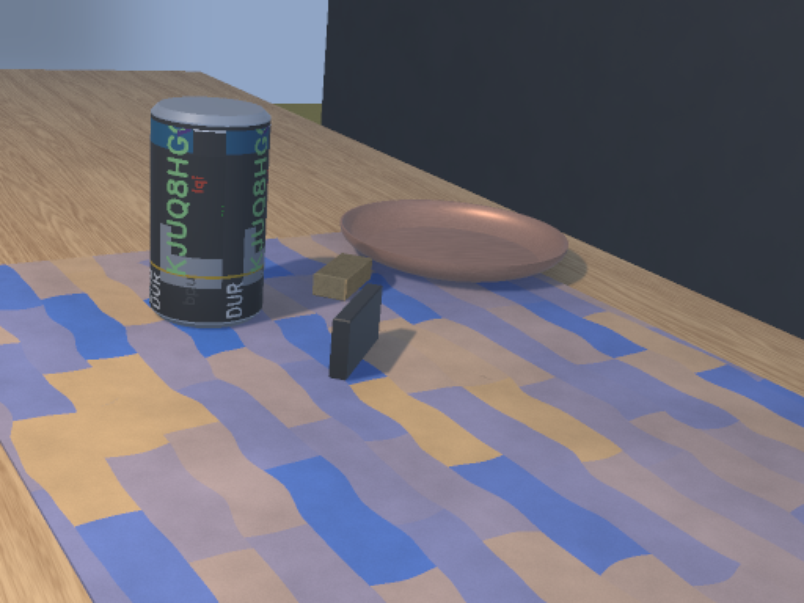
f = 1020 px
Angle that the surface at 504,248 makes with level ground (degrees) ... 0
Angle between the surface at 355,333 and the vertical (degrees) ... 0
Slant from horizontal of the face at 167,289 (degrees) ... 90
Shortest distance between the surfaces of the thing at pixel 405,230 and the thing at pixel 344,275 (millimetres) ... 6
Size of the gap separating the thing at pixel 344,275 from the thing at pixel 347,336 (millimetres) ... 58
